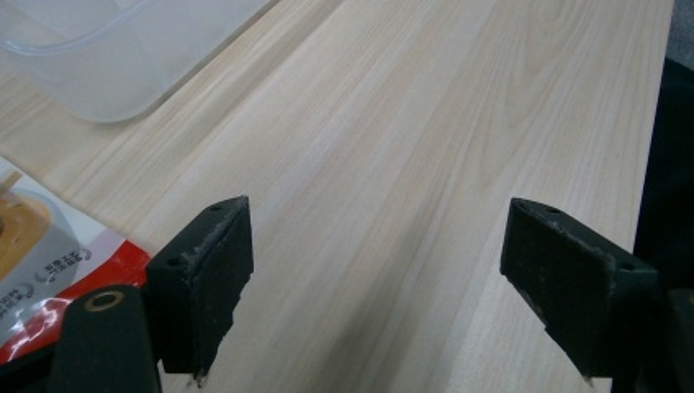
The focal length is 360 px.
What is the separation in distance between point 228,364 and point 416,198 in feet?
0.32

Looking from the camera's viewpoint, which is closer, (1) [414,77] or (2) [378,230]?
(2) [378,230]

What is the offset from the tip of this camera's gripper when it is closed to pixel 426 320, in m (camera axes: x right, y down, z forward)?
(0.021, 0.040, 0.022)

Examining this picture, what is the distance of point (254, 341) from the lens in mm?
128

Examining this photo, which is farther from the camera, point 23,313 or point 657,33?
point 657,33

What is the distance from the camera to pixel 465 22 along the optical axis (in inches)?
8.35

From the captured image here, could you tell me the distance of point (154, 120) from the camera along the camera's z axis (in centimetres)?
16.5

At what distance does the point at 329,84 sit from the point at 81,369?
160mm

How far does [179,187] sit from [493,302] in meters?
0.14

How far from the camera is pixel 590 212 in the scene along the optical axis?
6.33 inches

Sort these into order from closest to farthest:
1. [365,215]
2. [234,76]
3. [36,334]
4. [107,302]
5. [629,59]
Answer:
[107,302], [36,334], [365,215], [234,76], [629,59]

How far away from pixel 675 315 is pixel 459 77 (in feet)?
0.52

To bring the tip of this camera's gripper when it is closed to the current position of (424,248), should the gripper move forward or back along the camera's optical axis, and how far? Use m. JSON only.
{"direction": "forward", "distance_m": 0.034}

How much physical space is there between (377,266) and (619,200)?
120 millimetres

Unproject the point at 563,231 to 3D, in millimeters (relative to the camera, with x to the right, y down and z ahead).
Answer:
(46, 7, 76)

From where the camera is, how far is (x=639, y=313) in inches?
2.53

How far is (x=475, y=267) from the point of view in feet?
0.48

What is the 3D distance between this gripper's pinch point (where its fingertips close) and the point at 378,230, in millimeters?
37

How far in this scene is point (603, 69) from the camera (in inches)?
7.99

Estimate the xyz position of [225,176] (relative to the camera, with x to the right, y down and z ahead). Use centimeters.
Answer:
(-5.4, -0.9, 15.6)

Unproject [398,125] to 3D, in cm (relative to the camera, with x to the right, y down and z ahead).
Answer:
(2.5, -3.5, 17.5)

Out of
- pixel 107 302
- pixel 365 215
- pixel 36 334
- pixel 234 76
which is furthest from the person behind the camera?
pixel 234 76

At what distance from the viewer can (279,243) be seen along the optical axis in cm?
14.4

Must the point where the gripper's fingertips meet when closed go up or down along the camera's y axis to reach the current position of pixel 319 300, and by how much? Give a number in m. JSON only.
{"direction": "down", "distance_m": 0.032}

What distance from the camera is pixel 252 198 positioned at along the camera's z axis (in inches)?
5.99

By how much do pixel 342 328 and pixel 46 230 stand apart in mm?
114

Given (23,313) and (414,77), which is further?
(414,77)
